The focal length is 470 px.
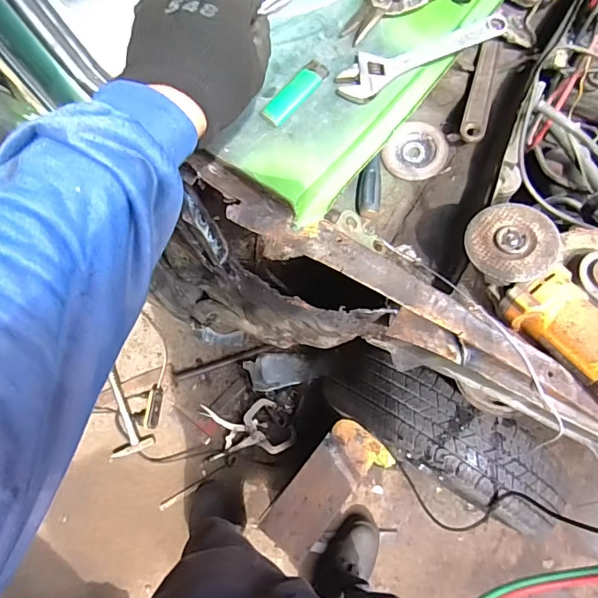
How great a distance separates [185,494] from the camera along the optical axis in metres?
1.325

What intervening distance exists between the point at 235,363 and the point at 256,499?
390 mm

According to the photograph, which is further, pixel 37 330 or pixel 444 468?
pixel 444 468

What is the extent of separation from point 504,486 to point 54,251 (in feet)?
2.608

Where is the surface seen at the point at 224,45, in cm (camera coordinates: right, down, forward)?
(-5.0, -16.9, 31.7)

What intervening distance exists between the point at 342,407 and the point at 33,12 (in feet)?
2.598

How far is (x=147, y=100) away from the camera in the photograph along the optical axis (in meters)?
0.296

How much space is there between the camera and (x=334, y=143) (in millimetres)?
478

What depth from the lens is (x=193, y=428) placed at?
137.8 cm

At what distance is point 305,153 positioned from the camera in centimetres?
47.4

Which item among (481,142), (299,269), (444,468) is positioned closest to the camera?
(481,142)

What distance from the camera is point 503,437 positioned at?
80.2 cm

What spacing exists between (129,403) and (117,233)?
1234 mm

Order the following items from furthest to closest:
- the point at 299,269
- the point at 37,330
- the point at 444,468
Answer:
the point at 299,269, the point at 444,468, the point at 37,330

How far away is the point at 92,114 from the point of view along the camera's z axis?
0.264 m

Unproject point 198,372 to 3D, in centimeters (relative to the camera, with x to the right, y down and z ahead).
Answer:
(-30.6, 22.3, 143.6)

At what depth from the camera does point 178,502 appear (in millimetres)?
1320

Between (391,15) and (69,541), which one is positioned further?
(69,541)

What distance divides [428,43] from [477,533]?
1298 millimetres

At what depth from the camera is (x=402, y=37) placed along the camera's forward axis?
1.641 ft

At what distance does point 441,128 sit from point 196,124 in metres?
0.432

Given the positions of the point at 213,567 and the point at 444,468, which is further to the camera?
the point at 444,468

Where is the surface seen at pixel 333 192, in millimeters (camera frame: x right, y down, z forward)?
(37, -113, 500)
